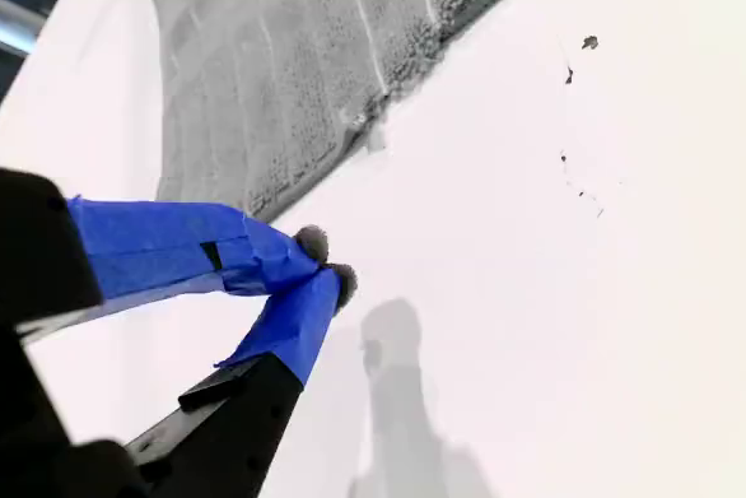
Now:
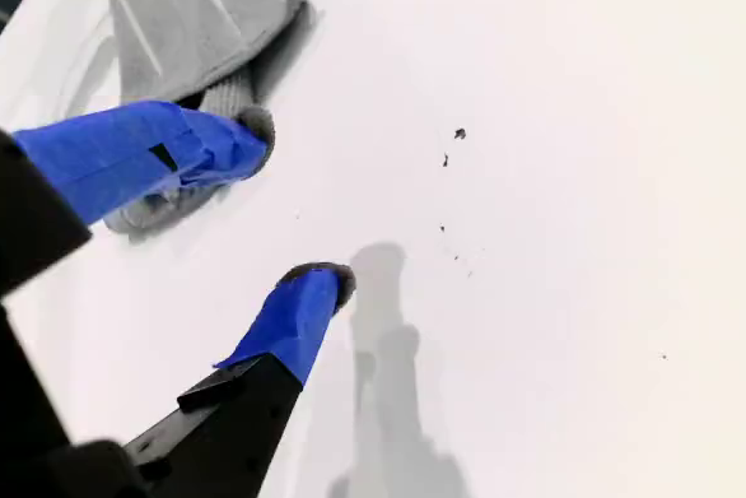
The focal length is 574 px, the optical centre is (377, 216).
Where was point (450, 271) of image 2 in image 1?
[573, 209]
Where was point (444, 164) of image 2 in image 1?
[568, 81]
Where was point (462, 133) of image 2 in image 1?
[593, 41]
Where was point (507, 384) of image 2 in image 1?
[649, 345]
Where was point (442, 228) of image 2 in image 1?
[564, 160]
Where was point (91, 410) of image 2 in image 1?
[168, 342]
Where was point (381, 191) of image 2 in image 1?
[485, 116]
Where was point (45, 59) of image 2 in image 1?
out of view
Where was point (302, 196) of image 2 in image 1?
[389, 123]
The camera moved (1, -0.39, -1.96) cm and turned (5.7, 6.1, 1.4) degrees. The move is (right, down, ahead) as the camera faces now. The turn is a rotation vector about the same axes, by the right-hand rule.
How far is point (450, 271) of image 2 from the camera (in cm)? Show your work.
In image 1: (573, 209)
Lens distortion: small
With the camera's turn undone = (573, 209) rotated by (-5.7, -6.1, -1.4) degrees = (508, 262)
Parallax in x = 508 - 450 = 58 px
Pixels from centre = 508 - 377 = 131 px
Depth = (focal length × move right - pixels from centre × move ahead) / parallax = (574 × 1 - 131 × (-1.96)) / 58 = (574 - (-256.76)) / 58 = 830.76 / 58 = 14.3 cm
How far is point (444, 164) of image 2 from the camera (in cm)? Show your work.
In image 1: (568, 81)
Lens distortion: small
With the camera's turn undone = (568, 81) rotated by (-5.7, -6.1, -1.4) degrees = (497, 139)
Parallax in x = 497 - 444 = 53 px
Pixels from centre = 497 - 377 = 120 px
Depth = (focal length × move right - pixels from centre × move ahead) / parallax = (574 × 1 - 120 × (-1.96)) / 53 = (574 - (-235.2)) / 53 = 809.2 / 53 = 15.3 cm
